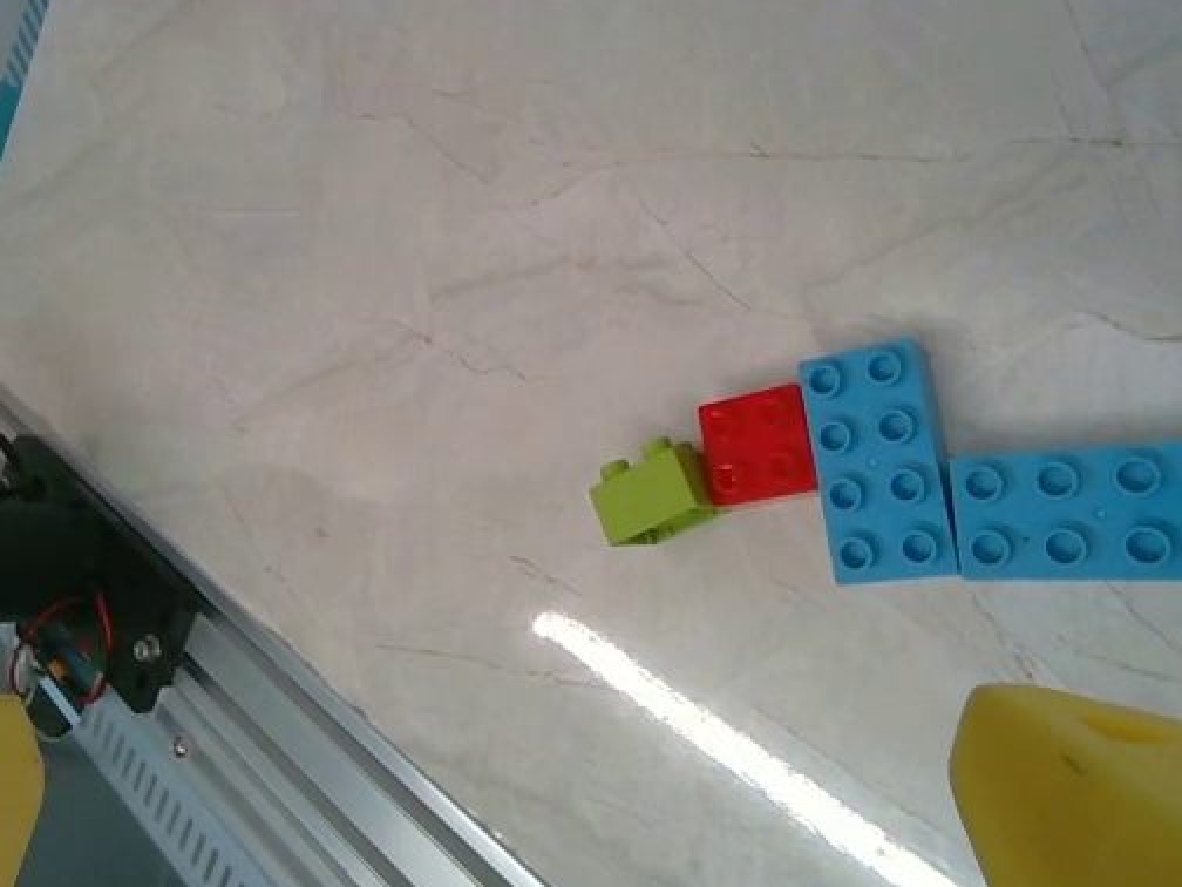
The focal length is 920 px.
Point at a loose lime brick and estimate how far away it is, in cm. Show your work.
Location: (655, 496)
Edges: (596, 513), (701, 473)
Apparent size = sqrt((701 - 596)**2 + (513 - 473)**2) = 112 px
Real size ~ 3.4 cm
Distance from the camera = focal length * real size / apparent size = 920 * 3.4 / 112 = 27.9 cm
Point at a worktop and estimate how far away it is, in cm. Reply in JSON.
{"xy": [442, 106], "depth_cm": 38.8}
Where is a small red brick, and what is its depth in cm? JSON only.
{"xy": [758, 447], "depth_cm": 26.9}
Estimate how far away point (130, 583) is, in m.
0.462
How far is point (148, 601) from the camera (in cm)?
45.2
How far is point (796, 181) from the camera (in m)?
0.292
